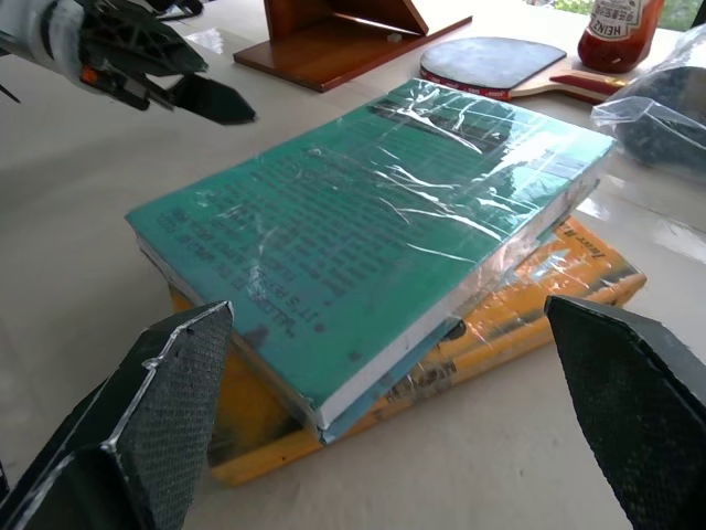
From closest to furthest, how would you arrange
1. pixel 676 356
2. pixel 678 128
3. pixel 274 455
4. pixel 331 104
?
pixel 676 356 → pixel 274 455 → pixel 678 128 → pixel 331 104

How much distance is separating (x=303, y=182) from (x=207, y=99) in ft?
0.417

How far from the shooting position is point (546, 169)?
8.72 inches

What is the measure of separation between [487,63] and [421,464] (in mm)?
425

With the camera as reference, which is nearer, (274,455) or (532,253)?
(274,455)

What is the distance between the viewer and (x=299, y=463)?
0.595ft

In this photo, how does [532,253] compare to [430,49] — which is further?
[430,49]

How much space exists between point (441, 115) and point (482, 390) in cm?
16.8

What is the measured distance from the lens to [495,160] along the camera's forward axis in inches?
9.07

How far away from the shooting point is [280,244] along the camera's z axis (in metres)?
0.194

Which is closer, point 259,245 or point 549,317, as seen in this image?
point 549,317

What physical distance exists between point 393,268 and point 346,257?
0.068 ft

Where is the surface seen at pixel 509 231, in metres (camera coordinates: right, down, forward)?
(0.071, -0.015, 0.189)

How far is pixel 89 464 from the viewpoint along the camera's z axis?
5.6 cm

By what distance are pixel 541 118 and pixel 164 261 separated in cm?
22.6

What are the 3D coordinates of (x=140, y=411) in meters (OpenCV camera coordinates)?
(-0.030, 0.021, 0.062)

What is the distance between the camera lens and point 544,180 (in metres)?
0.215

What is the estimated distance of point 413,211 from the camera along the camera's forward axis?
20.3 cm

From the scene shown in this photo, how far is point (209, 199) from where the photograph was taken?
22.4 centimetres

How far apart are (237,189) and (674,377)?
0.205 m

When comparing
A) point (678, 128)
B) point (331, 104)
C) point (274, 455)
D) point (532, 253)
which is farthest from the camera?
point (331, 104)

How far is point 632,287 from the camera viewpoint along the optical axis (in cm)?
21.3

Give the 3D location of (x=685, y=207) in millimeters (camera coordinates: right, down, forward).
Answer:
(231, -39, 293)
